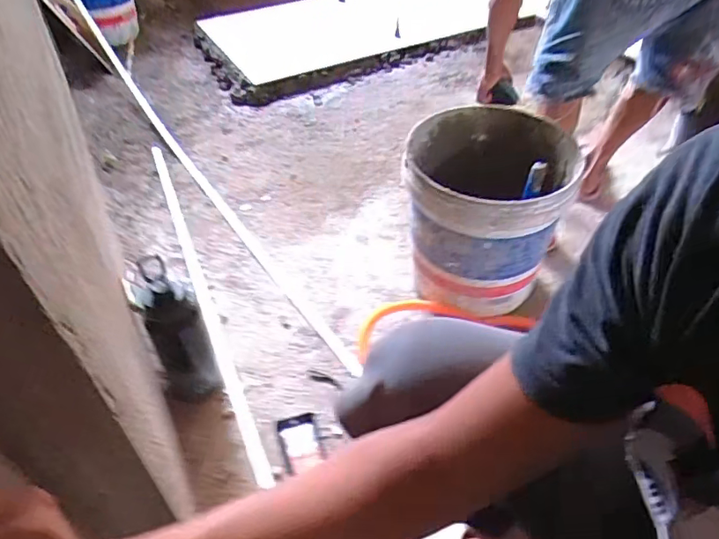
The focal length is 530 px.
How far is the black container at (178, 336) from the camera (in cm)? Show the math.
Endpoints: (143, 255), (204, 398)
Actual size ≈ 25.6 cm
Size in pixels = √((204 - 143)² + (398 - 255)²) = 155 px
Distance from the camera = focal length × actual size / size in pixels = 530 × 25.6 / 155 = 87.5 cm
